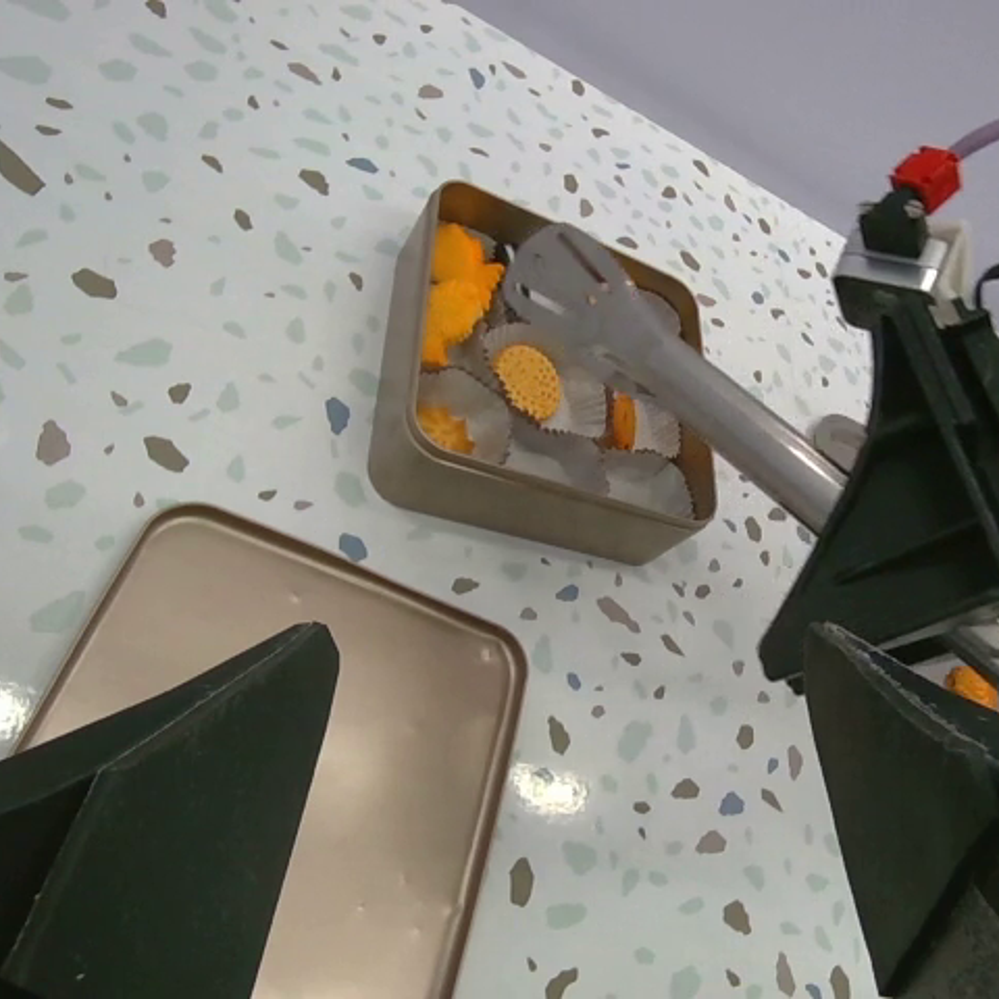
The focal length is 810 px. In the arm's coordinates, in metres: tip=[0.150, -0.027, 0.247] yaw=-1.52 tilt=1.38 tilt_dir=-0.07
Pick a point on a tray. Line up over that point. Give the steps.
Tray: pixel (377, 900)
Going straight down, the gripper lands at: (276, 813)
Offset right in the picture ≈ 0.046 m
Offset up in the picture ≈ -0.030 m
Picture right, in the arm's axes = (cos(yaw), sin(yaw)) = (cos(-1.52), sin(-1.52)) = (0.051, -0.999)
Picture up, in the arm's axes = (-sin(yaw), cos(yaw)) = (0.999, 0.051)
Move = offset right · picture right + offset up · picture up = 0.046 · (0.051, -0.999) + (-0.030) · (0.999, 0.051) = (-0.028, -0.047) m
New position = tip + move = (0.150, -0.027) + (-0.028, -0.047) = (0.122, -0.074) m
Distance to move = √((-0.028)² + (-0.047)²) = 0.055 m
Lined up already (within 0.02 m)? 0.055 ≥ 0.02, so no
